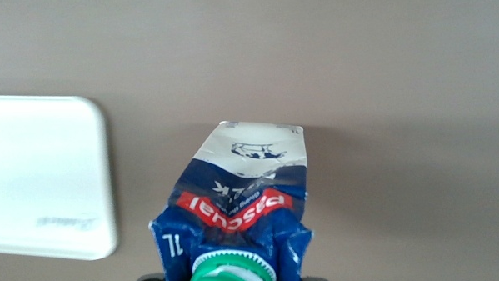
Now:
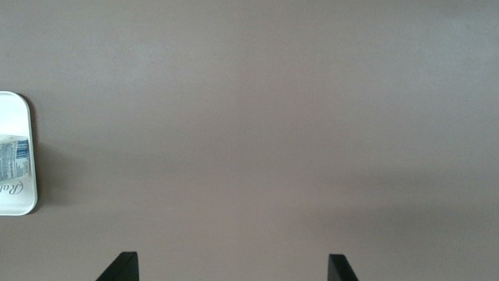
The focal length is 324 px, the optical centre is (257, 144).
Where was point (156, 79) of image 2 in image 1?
[278, 80]
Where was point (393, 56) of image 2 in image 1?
out of view
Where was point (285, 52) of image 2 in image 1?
out of view
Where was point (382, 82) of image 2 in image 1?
out of view
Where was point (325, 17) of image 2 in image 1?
out of view
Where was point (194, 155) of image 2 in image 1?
[329, 195]
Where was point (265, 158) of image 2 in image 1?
[440, 203]
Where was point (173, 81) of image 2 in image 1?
[305, 83]
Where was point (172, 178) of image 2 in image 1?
hidden
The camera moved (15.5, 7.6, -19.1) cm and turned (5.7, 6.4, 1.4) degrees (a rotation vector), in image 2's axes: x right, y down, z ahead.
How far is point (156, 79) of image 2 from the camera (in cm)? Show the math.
Match in image 1: (278, 80)
Lens distortion: small
Corrected for the turn = (278, 80) rotated by (-5.7, -6.4, -1.4) degrees = (241, 113)
Disparity in x = 241 - 156 = 85 px
Pixels from centre = 241 - 257 = -16 px
Depth = (focal length * move right - pixels from centre * move ahead) / disparity = (324 * 15.5 - (-16) * (-19.1)) / 85 = (5022 - 305.6) / 85 = 4716.4 / 85 = 55.5 cm
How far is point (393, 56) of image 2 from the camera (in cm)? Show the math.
Match in image 1: out of view, so can't triangulate
Depth ≈ 54.1 cm
